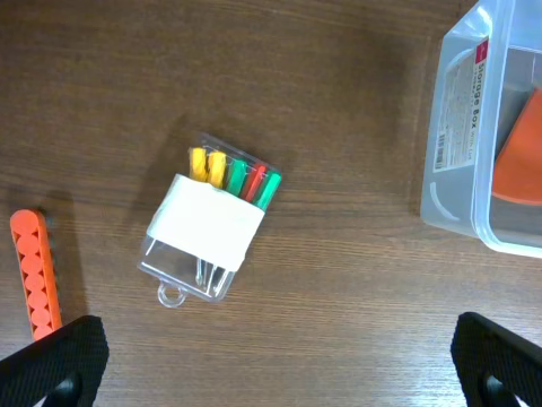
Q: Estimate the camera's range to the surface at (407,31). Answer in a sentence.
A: Measured from the camera, the surface at (407,31) is 0.303 m away.
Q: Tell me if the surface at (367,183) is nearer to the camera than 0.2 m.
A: No
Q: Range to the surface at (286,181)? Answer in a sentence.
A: The distance between the lens and the surface at (286,181) is 0.296 m.
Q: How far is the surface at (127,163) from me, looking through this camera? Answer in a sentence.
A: Measured from the camera, the surface at (127,163) is 0.289 m away.
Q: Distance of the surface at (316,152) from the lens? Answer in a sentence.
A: In this image, the depth of the surface at (316,152) is roughly 0.298 m.
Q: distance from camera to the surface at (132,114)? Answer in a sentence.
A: The estimated depth of the surface at (132,114) from the camera is 0.290 m.
